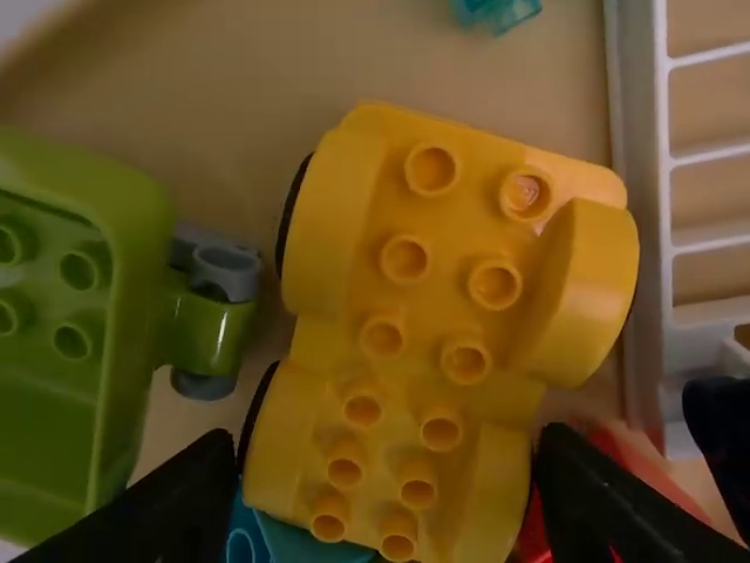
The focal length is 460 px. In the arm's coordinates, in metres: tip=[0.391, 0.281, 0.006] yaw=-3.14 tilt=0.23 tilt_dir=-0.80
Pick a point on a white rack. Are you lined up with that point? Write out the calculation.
White rack: pixel (641, 210)
Going straight down, the gripper lands at: (387, 452)
Offset right in the image ≈ 0.049 m
Offset up in the image ≈ 0.048 m
Image right, in the arm's axes = (cos(yaw), sin(yaw)) = (cos(-3.14), sin(-3.14)) = (-1.000, -0.002)
Image up, in the arm's axes = (-sin(yaw), cos(yaw)) = (0.002, -1.000)
Move = offset right * image right + offset up * image up = 0.049 * (-1.000, -0.002) + 0.048 * (0.002, -1.000) = (-0.049, -0.048) m
Goal = tip + move = (0.391, 0.281) + (-0.049, -0.048) = (0.342, 0.233) m
Length of the move = sqrt((-0.049)^2 + (-0.048)^2) = 0.069 m
Lined up (within 0.02 m)? 0.069 >= 0.02, so no
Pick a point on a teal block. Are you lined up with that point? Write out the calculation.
Teal block: pixel (293, 541)
Going straight down, the gripper lands at: (387, 452)
Offset right in the image ≈ -0.018 m
Offset up in the image ≈ -0.016 m
Image right, in the arm's axes = (cos(yaw), sin(yaw)) = (cos(-3.14), sin(-3.14)) = (-1.000, -0.002)
Image up, in the arm's axes = (-sin(yaw), cos(yaw)) = (0.002, -1.000)
Move = offset right * image right + offset up * image up = -0.018 * (-1.000, -0.002) + (-0.016) * (0.002, -1.000) = (0.018, 0.016) m
Goal = tip + move = (0.391, 0.281) + (0.018, 0.016) = (0.409, 0.297) m
Length of the move = sqrt(0.018^2 + 0.016^2) = 0.024 m
Lined up (within 0.02 m)? 0.024 >= 0.02, so no
